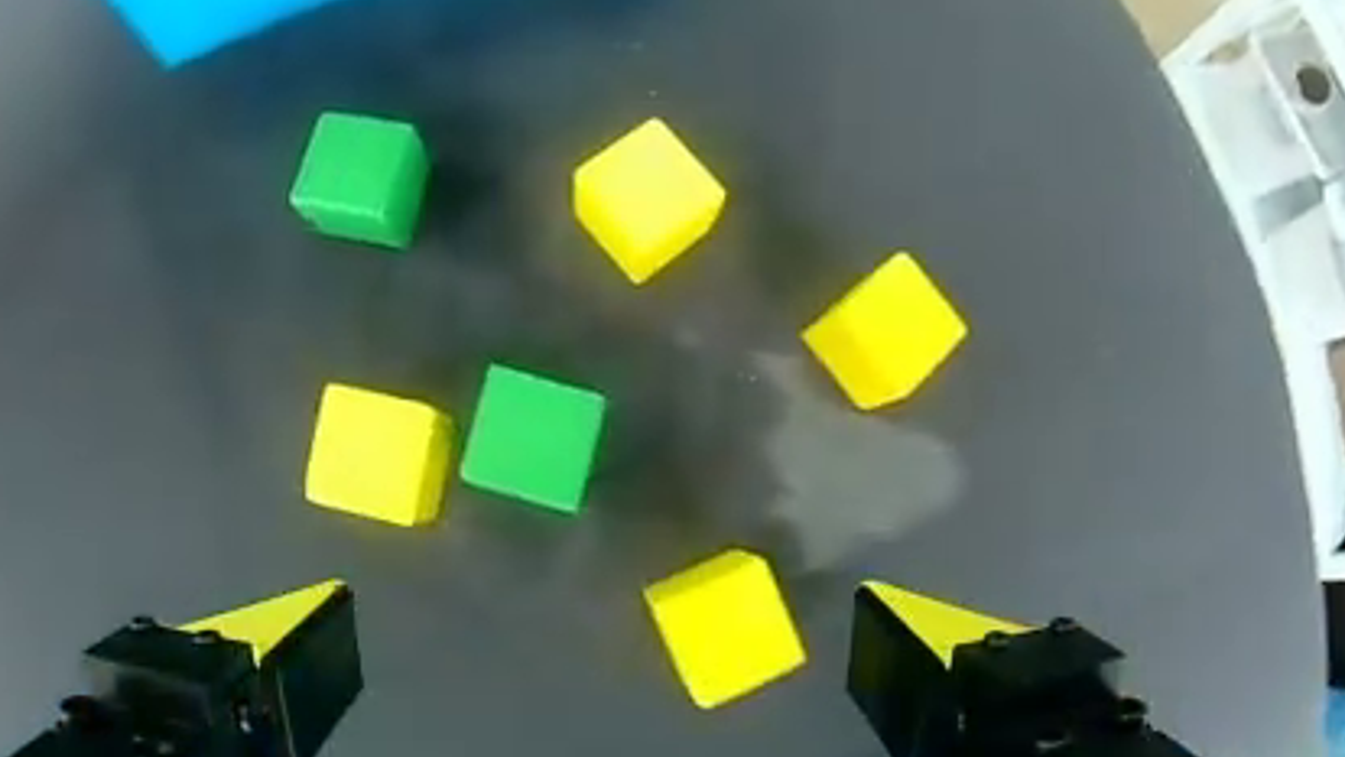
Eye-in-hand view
Edge to edge, the green cube @ (531, 443) spans 1.2 inches.
The small yellow cube @ (891, 329) lies at a distance from the green cube @ (531, 443) of about 3.8 inches.
The small yellow cube @ (891, 329) lies at roughly 6.8 inches from the camera.
